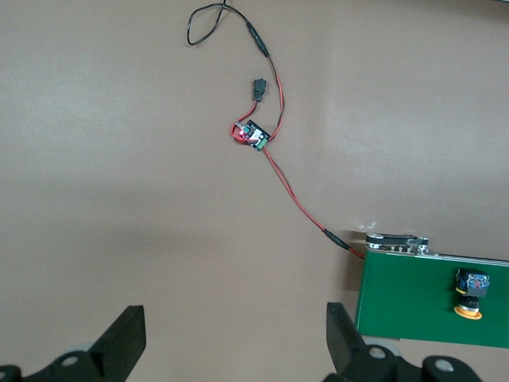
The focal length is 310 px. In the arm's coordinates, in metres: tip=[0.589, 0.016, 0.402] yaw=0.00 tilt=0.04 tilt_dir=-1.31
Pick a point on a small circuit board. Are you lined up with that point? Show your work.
Small circuit board: pixel (258, 138)
Going straight down, the gripper lands at: (249, 200)
Gap right in the image: about 0.019 m
Gap up in the image: about 0.112 m
Image right, in the arm's axes = (cos(yaw), sin(yaw)) = (cos(0.00), sin(0.00)) = (1.000, 0.000)
Image up, in the arm's axes = (-sin(yaw), cos(yaw)) = (0.000, 1.000)
Move = gap right * image right + gap up * image up = 0.019 * (1.000, 0.000) + 0.112 * (0.000, 1.000) = (0.019, 0.112) m
New position = tip + move = (0.589, 0.016) + (0.019, 0.112) = (0.608, 0.128) m
Length of the move = sqrt(0.019^2 + 0.112^2) = 0.114 m
Lined up (within 0.02 m)? 0.114 >= 0.02, so no
